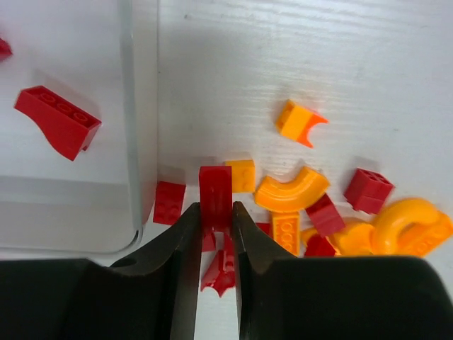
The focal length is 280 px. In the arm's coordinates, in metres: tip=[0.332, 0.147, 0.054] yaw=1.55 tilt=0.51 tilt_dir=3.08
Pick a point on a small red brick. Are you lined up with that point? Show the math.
Small red brick: pixel (215, 190)
Going straight down, the gripper lands at: (218, 194)
Error right in the picture ≈ -0.001 m
Error up in the picture ≈ 0.016 m
Picture right, in the arm's axes = (cos(yaw), sin(yaw)) = (cos(1.55), sin(1.55)) = (0.021, 1.000)
Picture up, in the arm's axes = (-sin(yaw), cos(yaw)) = (-1.000, 0.021)
Move = error right * picture right + error up * picture up = -0.001 * (0.021, 1.000) + 0.016 * (-1.000, 0.021) = (-0.016, -0.001) m
New position = tip + move = (0.332, 0.147) + (-0.016, -0.001) = (0.316, 0.146) m
Length of the move = sqrt((-0.016)^2 + (-0.001)^2) = 0.016 m
Lined up (within 0.02 m)? 0.016 < 0.02, so yes
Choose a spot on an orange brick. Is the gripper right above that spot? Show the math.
Orange brick: pixel (240, 175)
Going straight down, the gripper lands at: (218, 194)
Error right in the picture ≈ 0.013 m
Error up in the picture ≈ 0.014 m
Picture right, in the arm's axes = (cos(yaw), sin(yaw)) = (cos(1.55), sin(1.55)) = (0.021, 1.000)
Picture up, in the arm's axes = (-sin(yaw), cos(yaw)) = (-1.000, 0.021)
Move = error right * picture right + error up * picture up = 0.013 * (0.021, 1.000) + 0.014 * (-1.000, 0.021) = (-0.014, 0.013) m
New position = tip + move = (0.332, 0.147) + (-0.014, 0.013) = (0.318, 0.160) m
Length of the move = sqrt((-0.014)^2 + 0.013^2) = 0.019 m
Lined up (within 0.02 m)? 0.019 < 0.02, so yes
